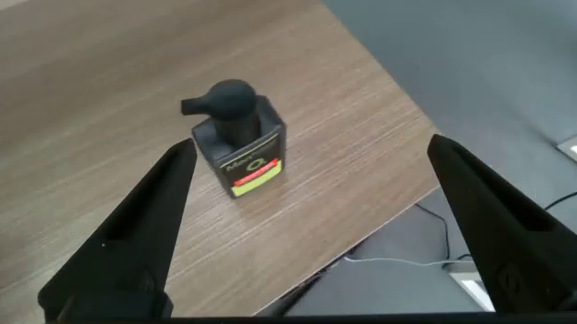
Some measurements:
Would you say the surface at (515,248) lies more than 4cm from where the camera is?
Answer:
Yes.
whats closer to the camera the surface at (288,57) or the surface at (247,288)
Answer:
surface at (247,288)
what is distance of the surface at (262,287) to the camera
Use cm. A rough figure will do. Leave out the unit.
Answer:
26
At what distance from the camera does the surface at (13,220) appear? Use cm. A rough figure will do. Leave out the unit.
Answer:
27
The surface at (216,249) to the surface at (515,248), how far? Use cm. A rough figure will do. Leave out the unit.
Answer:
24
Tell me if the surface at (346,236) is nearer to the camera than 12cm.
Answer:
No.
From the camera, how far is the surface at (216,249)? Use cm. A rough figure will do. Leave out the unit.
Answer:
28
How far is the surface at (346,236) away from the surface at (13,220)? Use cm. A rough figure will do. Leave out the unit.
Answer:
31
